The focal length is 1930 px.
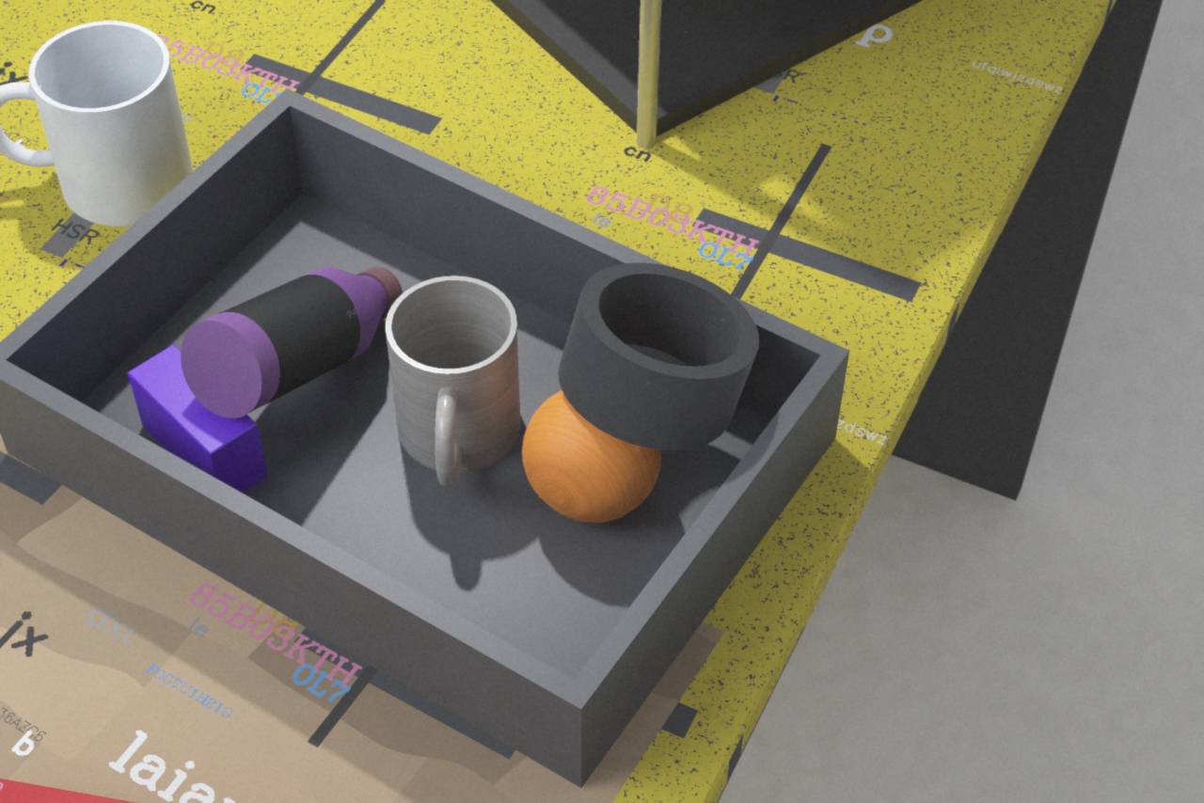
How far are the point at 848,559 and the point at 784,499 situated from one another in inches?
41.05

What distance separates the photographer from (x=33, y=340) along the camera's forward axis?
1.028 metres

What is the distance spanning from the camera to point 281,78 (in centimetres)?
127.1

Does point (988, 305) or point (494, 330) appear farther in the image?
point (988, 305)

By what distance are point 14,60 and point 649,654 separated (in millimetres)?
638

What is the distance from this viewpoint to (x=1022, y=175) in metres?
1.224

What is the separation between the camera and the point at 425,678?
957mm

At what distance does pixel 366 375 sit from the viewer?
3.622ft

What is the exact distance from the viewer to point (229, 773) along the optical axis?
0.945 m

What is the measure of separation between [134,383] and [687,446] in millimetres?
303

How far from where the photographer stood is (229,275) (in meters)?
1.153

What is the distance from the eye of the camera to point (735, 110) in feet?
4.115

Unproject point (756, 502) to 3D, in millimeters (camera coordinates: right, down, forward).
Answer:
(80, 52, 993)

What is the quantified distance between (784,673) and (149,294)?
1035 mm

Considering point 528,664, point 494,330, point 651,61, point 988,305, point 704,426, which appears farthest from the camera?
point 988,305

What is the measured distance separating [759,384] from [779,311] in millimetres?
88

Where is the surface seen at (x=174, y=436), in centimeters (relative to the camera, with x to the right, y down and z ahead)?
(-23.1, 1.9, 104.1)

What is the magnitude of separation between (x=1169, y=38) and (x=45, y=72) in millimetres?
1852

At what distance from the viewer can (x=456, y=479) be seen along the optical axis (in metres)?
1.016

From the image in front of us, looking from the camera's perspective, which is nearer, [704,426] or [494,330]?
[704,426]

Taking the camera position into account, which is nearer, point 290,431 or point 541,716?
point 541,716

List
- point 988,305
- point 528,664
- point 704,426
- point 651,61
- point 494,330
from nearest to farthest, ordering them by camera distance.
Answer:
point 528,664 → point 704,426 → point 494,330 → point 651,61 → point 988,305

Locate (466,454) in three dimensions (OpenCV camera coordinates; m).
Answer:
(-0.074, 0.029, 1.048)
